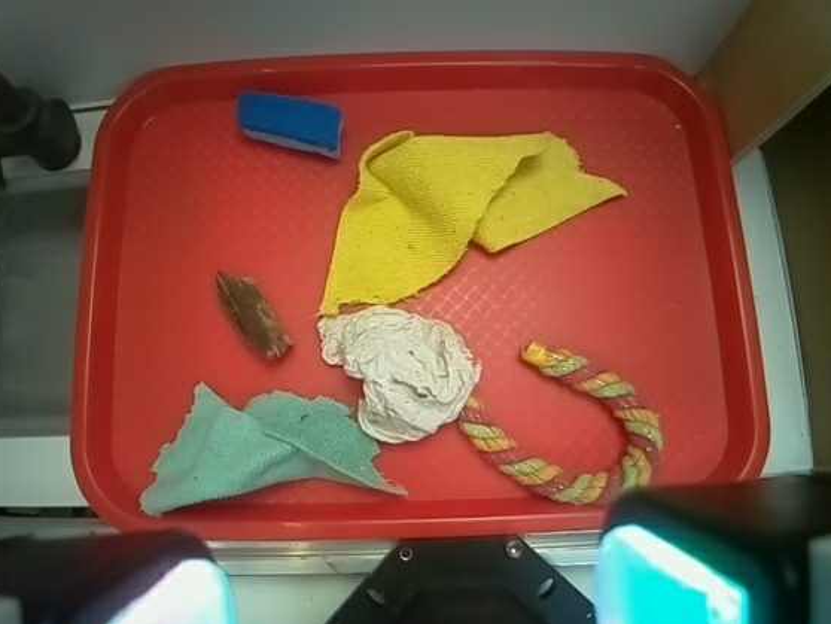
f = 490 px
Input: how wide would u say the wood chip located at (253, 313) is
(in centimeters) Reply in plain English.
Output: To grasp the wood chip located at (253, 313), the gripper must open about 2.4 cm.
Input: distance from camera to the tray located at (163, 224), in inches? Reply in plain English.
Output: From where the picture was taken, the tray located at (163, 224) is about 11.8 in away.
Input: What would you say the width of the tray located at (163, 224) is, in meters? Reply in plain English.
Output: The span of the tray located at (163, 224) from edge to edge is 0.406 m.
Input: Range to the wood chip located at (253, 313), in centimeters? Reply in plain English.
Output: Relative to the camera, the wood chip located at (253, 313) sits at a depth of 28.2 cm.
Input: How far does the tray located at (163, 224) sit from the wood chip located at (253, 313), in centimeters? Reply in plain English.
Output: The distance of the wood chip located at (253, 313) from the tray located at (163, 224) is about 9.0 cm.
